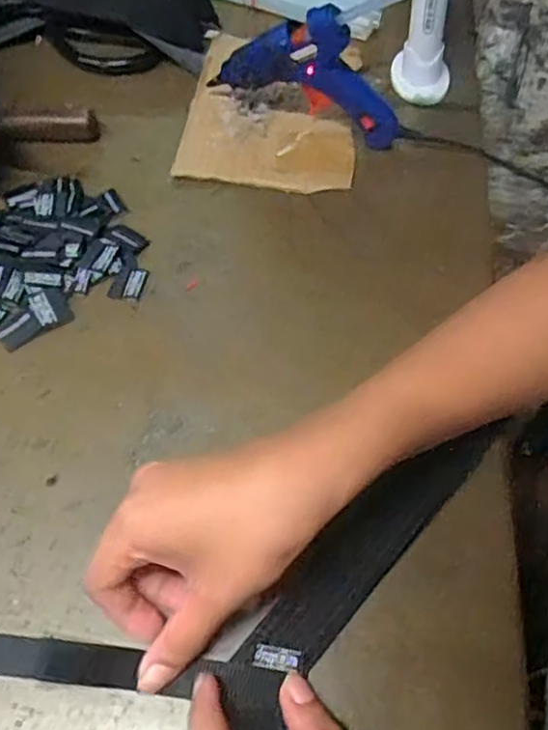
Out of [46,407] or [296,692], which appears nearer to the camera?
[296,692]

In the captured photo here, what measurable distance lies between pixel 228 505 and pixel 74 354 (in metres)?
0.167

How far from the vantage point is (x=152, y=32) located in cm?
53.0

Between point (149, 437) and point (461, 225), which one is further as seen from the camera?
point (461, 225)

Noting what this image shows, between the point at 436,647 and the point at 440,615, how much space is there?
14 millimetres

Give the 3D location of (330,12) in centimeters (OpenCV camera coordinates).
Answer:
(3.7, -23.1, 41.8)

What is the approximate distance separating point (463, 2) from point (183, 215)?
1.121 ft

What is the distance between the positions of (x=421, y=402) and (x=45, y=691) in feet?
0.684

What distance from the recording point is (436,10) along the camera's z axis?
471 millimetres

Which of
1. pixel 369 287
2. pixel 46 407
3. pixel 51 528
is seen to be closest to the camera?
pixel 51 528

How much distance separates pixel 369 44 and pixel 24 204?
31.7 cm

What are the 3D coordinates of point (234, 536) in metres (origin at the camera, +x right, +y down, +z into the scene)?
(-0.015, 0.069, 0.268)

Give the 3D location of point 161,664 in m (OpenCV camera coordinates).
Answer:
(-0.048, 0.129, 0.291)

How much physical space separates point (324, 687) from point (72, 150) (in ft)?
1.278

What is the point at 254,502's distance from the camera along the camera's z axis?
0.269m

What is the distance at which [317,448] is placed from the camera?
0.275 metres

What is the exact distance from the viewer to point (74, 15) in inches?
20.90

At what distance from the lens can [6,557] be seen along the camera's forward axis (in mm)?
332

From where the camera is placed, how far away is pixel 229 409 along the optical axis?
0.376m

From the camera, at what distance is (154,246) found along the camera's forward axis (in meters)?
0.438

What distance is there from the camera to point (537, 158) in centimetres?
56.6

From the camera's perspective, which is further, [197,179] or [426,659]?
[197,179]

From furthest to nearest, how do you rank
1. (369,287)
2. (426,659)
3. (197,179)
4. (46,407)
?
(197,179) > (369,287) > (46,407) > (426,659)
